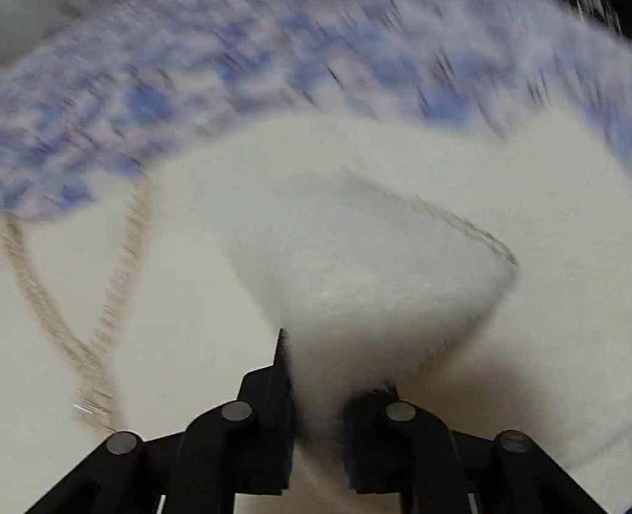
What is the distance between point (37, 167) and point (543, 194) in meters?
0.498

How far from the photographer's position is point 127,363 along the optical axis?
0.636 feet

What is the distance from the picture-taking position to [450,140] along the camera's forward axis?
0.251 metres

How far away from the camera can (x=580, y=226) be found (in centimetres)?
20.4

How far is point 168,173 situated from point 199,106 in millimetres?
117

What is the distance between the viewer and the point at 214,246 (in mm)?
222

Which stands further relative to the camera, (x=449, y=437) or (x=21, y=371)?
(x=21, y=371)

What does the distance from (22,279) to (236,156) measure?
0.694 feet

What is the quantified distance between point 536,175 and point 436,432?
22.7 centimetres

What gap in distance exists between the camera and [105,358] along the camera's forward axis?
0.647 ft

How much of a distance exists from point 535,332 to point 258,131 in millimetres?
224

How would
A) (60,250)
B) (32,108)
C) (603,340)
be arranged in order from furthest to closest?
(32,108), (60,250), (603,340)

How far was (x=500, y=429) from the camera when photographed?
0.482ft

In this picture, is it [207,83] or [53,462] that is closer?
[53,462]

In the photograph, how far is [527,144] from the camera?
0.809ft

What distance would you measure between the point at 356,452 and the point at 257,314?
0.131m

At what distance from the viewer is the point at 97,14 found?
2.206 feet

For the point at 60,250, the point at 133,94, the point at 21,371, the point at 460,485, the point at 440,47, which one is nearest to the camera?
the point at 460,485

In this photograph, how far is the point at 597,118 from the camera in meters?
0.246

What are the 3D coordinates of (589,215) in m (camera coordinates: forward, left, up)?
(0.206, -0.189, 0.027)

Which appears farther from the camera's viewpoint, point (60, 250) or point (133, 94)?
point (133, 94)

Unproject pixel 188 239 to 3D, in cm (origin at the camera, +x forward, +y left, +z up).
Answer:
(22.8, 8.1, 1.1)

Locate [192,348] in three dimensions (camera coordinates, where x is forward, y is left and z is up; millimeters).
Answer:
(193, 67, -50)
